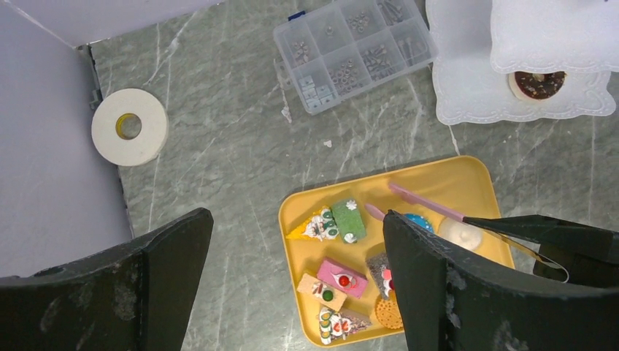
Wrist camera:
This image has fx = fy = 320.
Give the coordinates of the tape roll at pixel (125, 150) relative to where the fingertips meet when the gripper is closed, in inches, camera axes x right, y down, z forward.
(-10.8, -2.3, 13.1)
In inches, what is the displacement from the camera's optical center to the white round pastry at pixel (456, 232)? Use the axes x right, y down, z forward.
(8.0, 2.9, 16.9)
